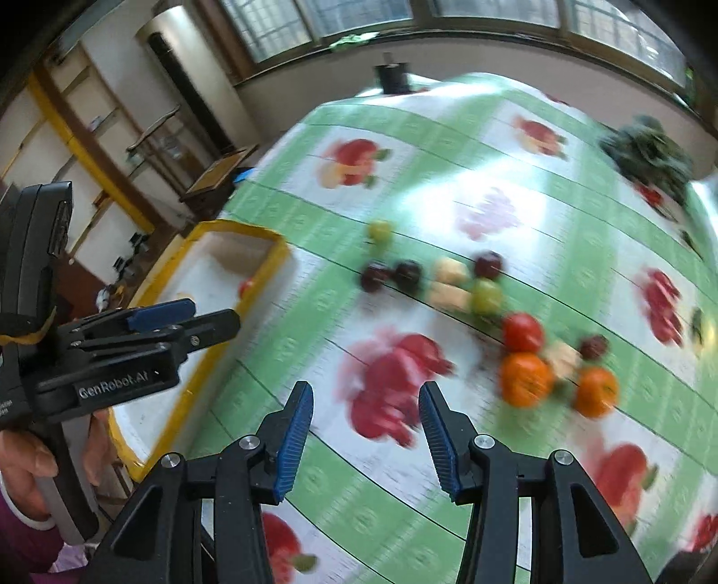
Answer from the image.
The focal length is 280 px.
(1) What depth does the camera see pixel (549, 416) at?
Solution: In camera coordinates, pixel (549, 416) has a depth of 15.5 centimeters.
(2) Estimate the camera's range to the green fruit at (486, 295).
Solution: The green fruit at (486, 295) lies at roughly 19.0 centimeters from the camera.
(3) Depth of pixel (386, 144) from the viewer?
Solution: Pixel (386, 144) lies at roughly 31.3 centimeters from the camera.
(4) How much distance lies between pixel (574, 188) and the green fruit at (486, 295), point to point?
Solution: The vector from pixel (574, 188) to the green fruit at (486, 295) has a length of 22.5 centimeters.
(5) In this image, which is closer: pixel (533, 200) or pixel (257, 131)?
Solution: In the comparison between pixel (533, 200) and pixel (257, 131), the closer to the camera is pixel (533, 200).
